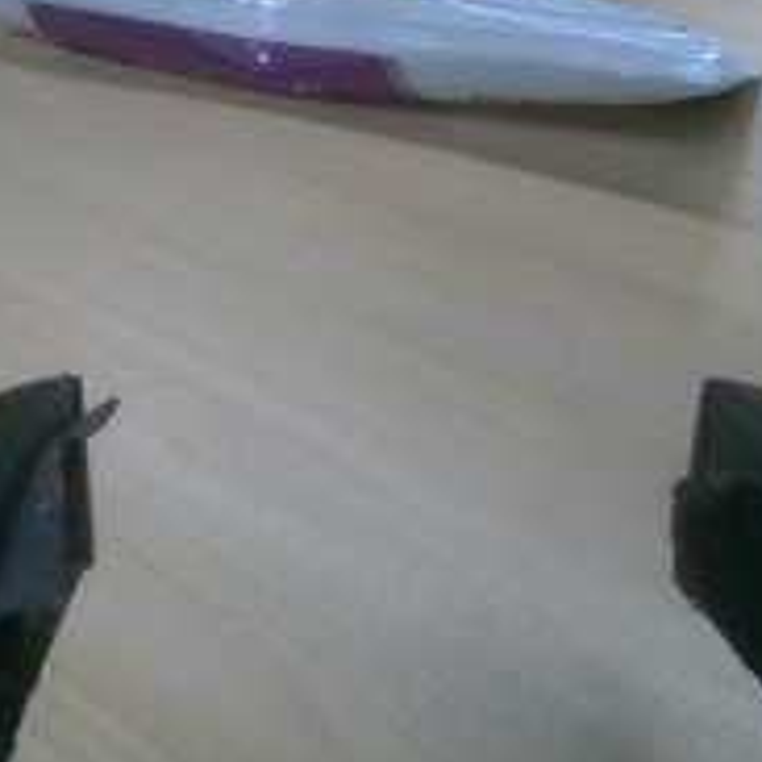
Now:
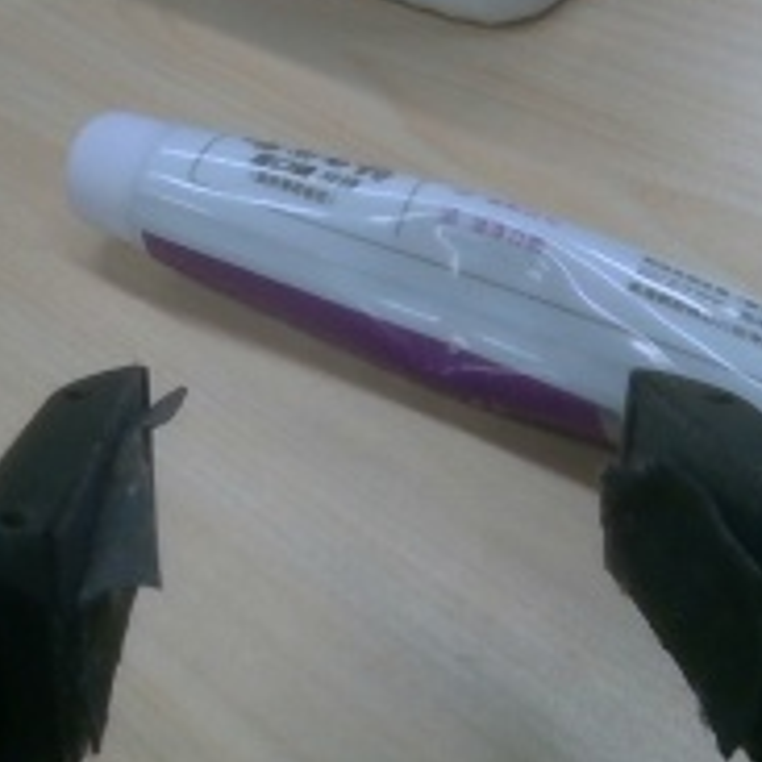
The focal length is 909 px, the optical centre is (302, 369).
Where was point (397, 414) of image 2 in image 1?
[241, 113]
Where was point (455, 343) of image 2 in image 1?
[275, 37]
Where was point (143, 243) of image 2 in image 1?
[30, 15]
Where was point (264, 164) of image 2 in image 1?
out of view
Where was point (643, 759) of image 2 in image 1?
[426, 291]
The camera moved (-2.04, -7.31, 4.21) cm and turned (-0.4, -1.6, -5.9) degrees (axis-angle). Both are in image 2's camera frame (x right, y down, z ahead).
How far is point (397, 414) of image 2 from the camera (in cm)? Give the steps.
Same point in image 1: (241, 113)
Lens distortion: small
Without the rotation = (241, 113) rotated by (0.4, 1.6, 5.9) degrees = (293, 103)
Shift in y = 103 - 414 = -311 px
Pixels from centre = 103 - 369 = -266 px
Depth = (focal length · move down - pixels from centre · move ahead) / shift = (909 · (-7.31) - (-266) · 4.21) / (-311) = (-6644.79 - (-1119.86)) / (-311) = -5524.93 / (-311) = 17.8 cm
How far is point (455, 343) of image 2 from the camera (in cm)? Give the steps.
Same point in image 1: (275, 37)
Lens distortion: small
Without the rotation = (275, 37) rotated by (0.4, 1.6, 5.9) degrees = (335, 30)
Shift in y = 30 - 343 = -313 px
Pixels from centre = 30 - 369 = -339 px
Depth = (focal length · move down - pixels from centre · move ahead) / shift = (909 · (-7.31) - (-339) · 4.21) / (-313) = (-6644.79 - (-1427.19)) / (-313) = -5217.6 / (-313) = 16.7 cm
